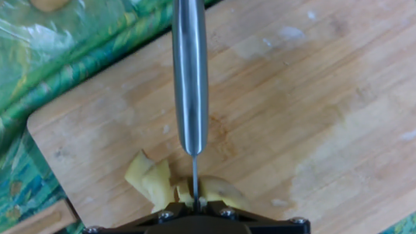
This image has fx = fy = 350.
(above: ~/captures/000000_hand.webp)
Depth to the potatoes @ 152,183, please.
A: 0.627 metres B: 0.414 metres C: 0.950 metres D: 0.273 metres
D
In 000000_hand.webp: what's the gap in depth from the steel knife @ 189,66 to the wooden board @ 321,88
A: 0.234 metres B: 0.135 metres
B
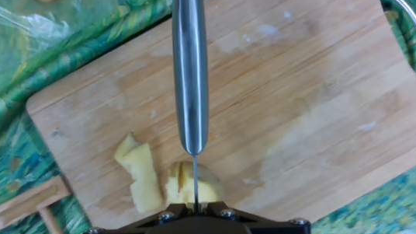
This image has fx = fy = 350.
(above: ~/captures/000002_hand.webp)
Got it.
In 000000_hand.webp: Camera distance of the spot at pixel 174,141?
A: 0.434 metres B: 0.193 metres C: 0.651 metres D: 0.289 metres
D
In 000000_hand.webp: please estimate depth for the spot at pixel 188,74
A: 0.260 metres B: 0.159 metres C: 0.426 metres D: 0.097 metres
B
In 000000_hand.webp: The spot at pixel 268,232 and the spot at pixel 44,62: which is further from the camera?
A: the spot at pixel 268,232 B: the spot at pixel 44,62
B
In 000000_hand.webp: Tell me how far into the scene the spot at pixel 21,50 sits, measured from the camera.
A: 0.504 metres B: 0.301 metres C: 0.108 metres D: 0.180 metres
B
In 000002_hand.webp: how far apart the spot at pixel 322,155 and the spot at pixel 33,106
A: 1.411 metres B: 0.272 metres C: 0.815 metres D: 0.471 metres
B
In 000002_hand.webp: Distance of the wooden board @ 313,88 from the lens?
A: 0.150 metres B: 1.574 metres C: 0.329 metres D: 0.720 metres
C
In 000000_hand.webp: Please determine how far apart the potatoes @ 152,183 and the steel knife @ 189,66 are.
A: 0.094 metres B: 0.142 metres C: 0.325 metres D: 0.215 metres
B
